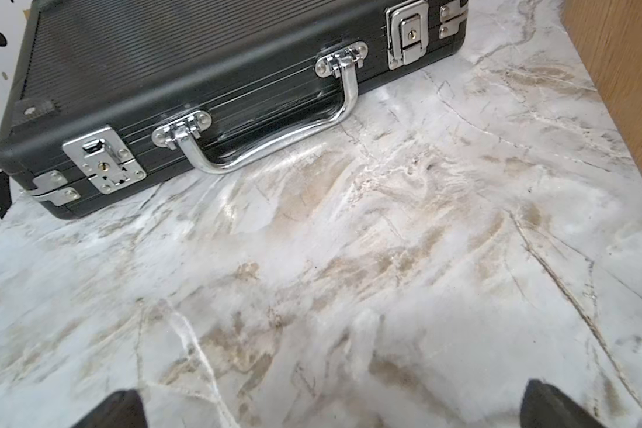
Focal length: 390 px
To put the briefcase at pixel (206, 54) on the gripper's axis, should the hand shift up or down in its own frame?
Up.

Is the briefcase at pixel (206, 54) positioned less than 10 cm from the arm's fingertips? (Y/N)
N.

